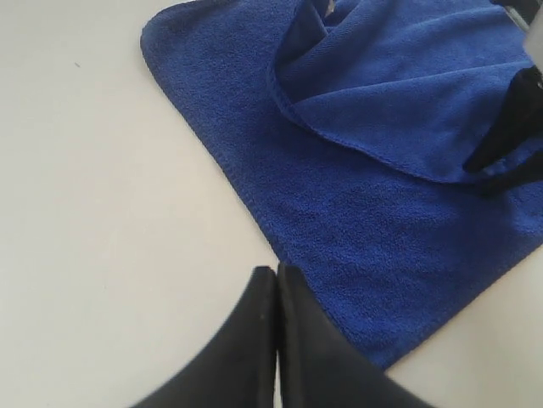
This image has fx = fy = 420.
**Question:** Say the depth of the surface at (90, 28). (Unit: millimeters) Format: JSON
**Answer:** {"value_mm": 334}

**Question:** What depth does the camera see the surface at (344, 235) at, in millimeters? Format: JSON
**Answer:** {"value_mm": 254}

**Question:** Tell which is farther away: the surface at (253, 372) or the surface at (213, 191). Format: JSON
**Answer:** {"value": "surface at (213, 191)"}

**Question:** how far is it the surface at (253, 372) to the surface at (90, 28)
(Unit: millimeters) Format: JSON
**Answer:** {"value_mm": 338}

**Question:** Please report the distance between the lens and the surface at (461, 149). (Unit: millimeters) Format: JSON
**Answer:** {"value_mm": 287}

